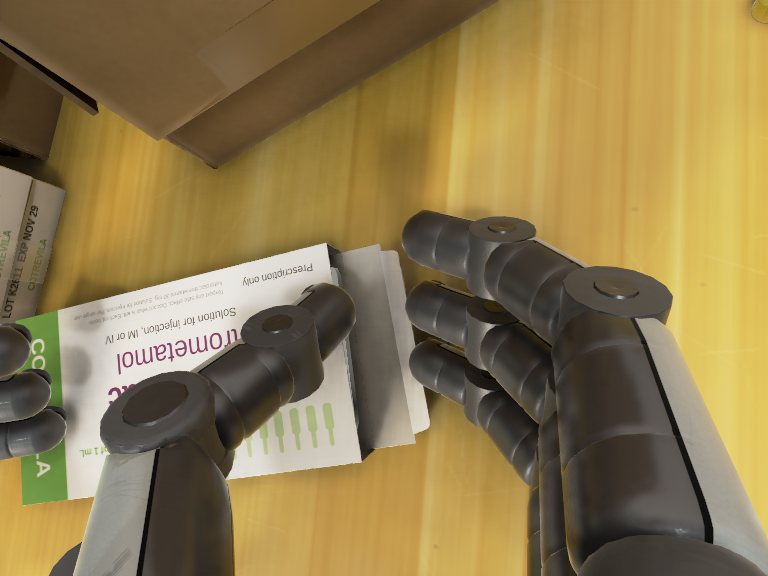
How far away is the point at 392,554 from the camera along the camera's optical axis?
0.492 feet

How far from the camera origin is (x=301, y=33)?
0.427ft

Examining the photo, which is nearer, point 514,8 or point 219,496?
point 219,496

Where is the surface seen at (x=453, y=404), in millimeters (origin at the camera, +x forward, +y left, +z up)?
(151, -25, -41)

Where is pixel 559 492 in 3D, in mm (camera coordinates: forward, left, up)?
(70, -29, -34)

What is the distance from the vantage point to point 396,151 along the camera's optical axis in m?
0.167

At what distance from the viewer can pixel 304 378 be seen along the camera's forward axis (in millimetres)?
112

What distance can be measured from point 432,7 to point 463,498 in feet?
0.570

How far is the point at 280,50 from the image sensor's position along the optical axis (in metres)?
0.133

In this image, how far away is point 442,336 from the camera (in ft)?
0.405

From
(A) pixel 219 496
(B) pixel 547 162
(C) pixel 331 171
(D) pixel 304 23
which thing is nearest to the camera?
(A) pixel 219 496

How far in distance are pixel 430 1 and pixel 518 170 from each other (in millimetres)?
67

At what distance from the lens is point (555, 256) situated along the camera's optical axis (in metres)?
0.087

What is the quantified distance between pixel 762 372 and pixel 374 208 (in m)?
0.137

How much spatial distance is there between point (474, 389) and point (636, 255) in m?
0.073

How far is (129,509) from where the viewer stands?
6.7cm

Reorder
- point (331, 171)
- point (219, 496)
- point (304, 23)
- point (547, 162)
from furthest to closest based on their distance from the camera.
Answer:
1. point (331, 171)
2. point (547, 162)
3. point (304, 23)
4. point (219, 496)

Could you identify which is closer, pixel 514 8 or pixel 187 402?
pixel 187 402

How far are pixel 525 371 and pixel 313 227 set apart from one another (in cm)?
10.6

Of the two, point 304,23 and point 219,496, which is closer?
point 219,496

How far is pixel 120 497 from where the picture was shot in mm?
69

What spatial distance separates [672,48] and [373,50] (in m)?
0.105

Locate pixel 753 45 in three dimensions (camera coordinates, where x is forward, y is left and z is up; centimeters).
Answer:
(14.0, -12.2, 8.0)
